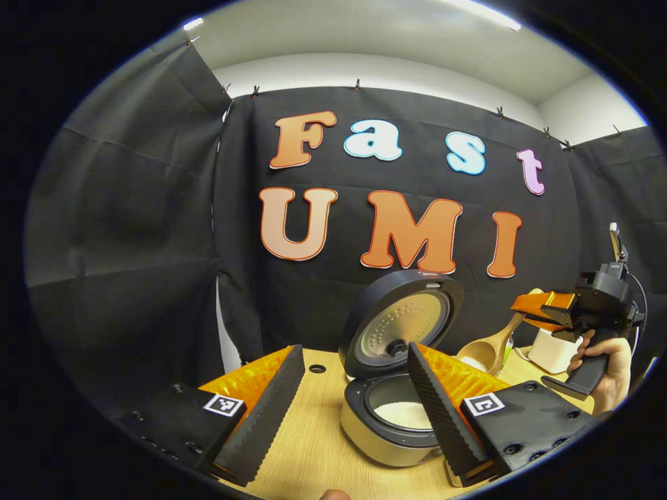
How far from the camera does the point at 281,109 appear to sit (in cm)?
83.1

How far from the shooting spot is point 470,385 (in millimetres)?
73

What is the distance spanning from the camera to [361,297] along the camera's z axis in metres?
0.306

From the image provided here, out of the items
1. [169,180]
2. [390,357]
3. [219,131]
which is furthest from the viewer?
[219,131]

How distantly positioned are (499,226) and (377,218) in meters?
0.515

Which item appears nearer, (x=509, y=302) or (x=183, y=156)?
(x=183, y=156)

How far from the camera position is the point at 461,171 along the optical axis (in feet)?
2.416

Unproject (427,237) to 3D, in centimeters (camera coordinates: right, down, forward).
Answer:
(34.1, -5.4, 75.4)

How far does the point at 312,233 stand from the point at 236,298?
1.618 ft

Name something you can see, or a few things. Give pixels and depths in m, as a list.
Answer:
- wooden spoon [488, 350]: 0.231 m
- rice cooker [394, 389]: 0.354 m

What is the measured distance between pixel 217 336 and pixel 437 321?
3.121ft

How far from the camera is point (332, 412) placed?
0.412 metres

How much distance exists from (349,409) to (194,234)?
82.9cm

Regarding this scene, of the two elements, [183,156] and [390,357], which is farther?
[183,156]

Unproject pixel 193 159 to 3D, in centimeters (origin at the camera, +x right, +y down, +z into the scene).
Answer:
(-57.3, -41.3, 69.7)

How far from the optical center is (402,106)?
767 millimetres

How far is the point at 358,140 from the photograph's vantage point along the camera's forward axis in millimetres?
794

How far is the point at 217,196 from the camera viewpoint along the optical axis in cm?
86.1
